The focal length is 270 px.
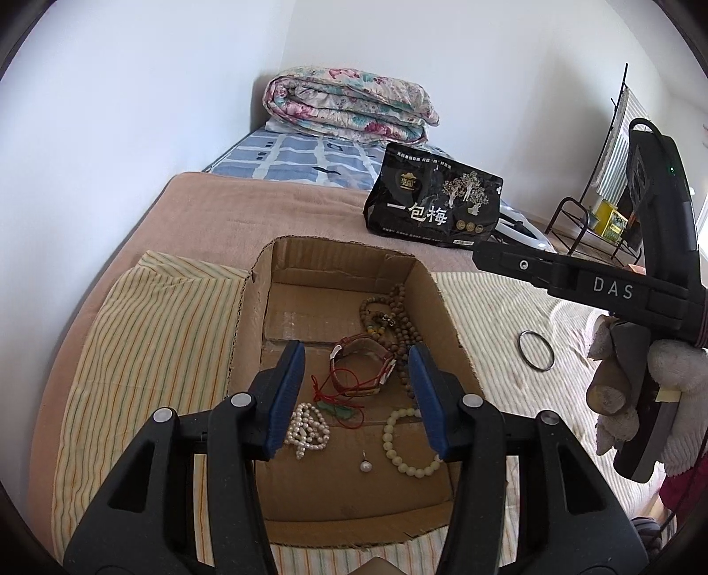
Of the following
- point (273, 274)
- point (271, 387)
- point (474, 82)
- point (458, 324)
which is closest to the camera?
point (271, 387)

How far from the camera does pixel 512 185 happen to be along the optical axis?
5.689ft

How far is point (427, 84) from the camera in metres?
1.26

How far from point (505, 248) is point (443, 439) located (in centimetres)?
11.9

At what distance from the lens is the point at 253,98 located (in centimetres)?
86.1

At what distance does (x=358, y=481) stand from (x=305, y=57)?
167.8 centimetres

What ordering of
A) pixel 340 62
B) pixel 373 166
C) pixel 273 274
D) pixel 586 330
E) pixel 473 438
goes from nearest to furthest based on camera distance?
pixel 473 438
pixel 273 274
pixel 586 330
pixel 373 166
pixel 340 62

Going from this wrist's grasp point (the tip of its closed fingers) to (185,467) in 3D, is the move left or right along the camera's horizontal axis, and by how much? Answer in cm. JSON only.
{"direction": "left", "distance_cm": 5.0}

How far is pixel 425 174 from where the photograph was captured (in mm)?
408

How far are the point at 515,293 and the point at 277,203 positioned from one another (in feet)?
1.45

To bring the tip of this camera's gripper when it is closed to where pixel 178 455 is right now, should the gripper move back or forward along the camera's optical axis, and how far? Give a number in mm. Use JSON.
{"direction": "back", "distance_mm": 77}

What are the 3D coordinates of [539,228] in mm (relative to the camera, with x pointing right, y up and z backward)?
(1488, 414, -1815)

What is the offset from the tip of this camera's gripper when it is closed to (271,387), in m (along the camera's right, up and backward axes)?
(-0.028, -0.001, 0.047)

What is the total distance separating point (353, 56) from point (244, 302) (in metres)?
1.56

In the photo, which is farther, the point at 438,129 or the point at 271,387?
the point at 438,129

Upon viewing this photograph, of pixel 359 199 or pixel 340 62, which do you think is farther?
pixel 340 62

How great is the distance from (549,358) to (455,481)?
0.24 metres

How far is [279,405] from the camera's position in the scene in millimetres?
78

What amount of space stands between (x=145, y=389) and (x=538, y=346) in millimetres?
462

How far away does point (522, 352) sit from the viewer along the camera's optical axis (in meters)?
0.30

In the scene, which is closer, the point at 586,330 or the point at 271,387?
the point at 271,387

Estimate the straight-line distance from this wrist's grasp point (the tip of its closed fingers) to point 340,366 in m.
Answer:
0.11

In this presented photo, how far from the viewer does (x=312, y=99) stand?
0.90 meters

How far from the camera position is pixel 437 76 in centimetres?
122.6

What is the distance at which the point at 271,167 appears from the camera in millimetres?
627

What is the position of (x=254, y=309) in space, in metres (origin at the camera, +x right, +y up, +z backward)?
(-0.086, -0.026, -0.222)

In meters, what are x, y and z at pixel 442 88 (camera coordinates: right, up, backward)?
(0.524, 1.138, -1.277)
